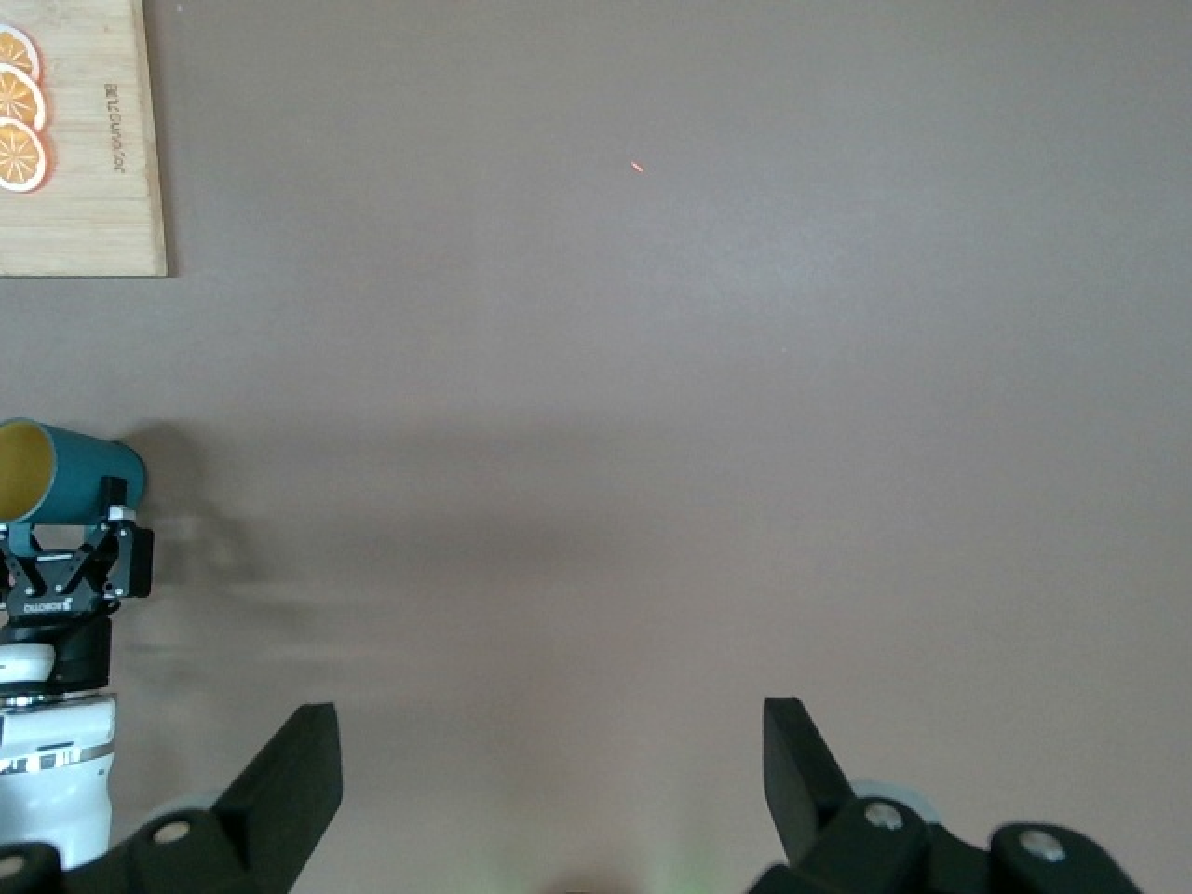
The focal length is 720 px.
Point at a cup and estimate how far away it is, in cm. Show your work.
Location: (64, 470)
Edges: (73, 431), (73, 524)
Size in pixels = 524 − 431 = 93 px
Physical size ≈ 7.4 cm
Depth = focal length × physical size ÷ size in pixels = 720 × 7.4 ÷ 93 = 57.3 cm
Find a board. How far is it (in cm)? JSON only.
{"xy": [92, 207], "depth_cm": 60.7}
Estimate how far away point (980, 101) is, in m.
0.569
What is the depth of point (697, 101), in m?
0.581
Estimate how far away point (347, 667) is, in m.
0.684
